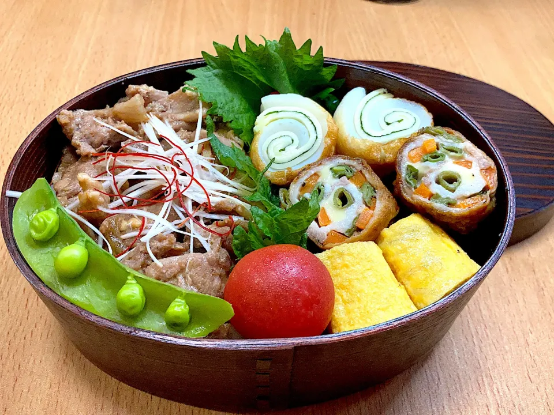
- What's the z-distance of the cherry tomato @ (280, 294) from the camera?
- I'd estimate 22.7 centimeters.
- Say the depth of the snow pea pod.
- That's 23.2 centimeters.
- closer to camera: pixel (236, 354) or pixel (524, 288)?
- It looks like pixel (236, 354) is nearer.
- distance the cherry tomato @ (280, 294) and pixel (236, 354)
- It's about 2.4 centimeters.
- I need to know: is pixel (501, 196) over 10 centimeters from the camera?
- Yes
